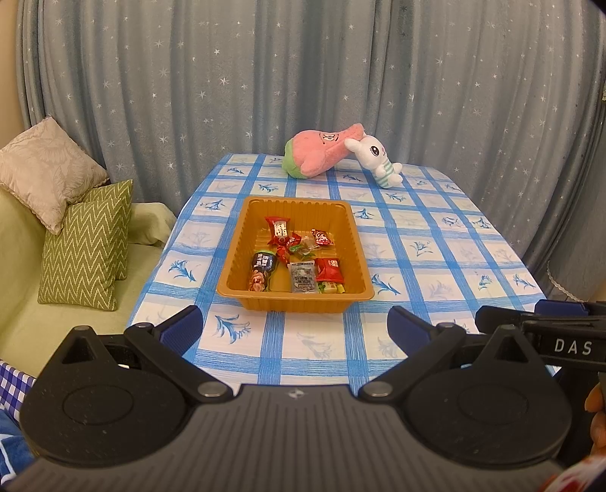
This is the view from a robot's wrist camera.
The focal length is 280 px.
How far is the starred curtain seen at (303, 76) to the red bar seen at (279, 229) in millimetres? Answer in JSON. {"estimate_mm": 650}
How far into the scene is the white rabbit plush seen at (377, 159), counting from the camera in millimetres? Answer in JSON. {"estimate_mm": 726}
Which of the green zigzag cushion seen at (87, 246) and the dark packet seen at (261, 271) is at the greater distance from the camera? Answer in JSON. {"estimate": "green zigzag cushion"}
